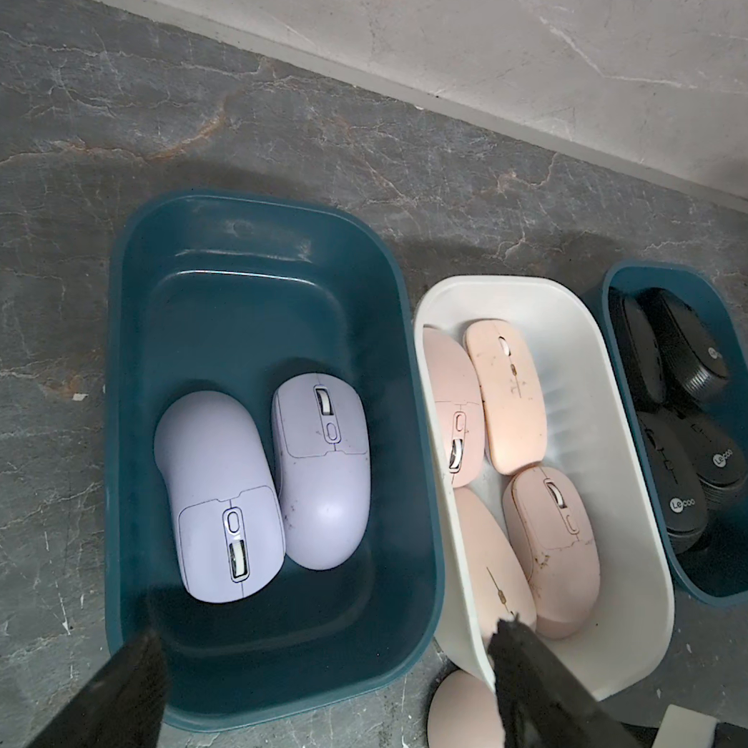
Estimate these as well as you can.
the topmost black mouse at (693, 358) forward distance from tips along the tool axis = 0.293 m
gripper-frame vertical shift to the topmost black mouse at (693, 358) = 0.067 m down
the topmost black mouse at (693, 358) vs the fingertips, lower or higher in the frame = higher
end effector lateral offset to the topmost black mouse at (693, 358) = 0.292 m right
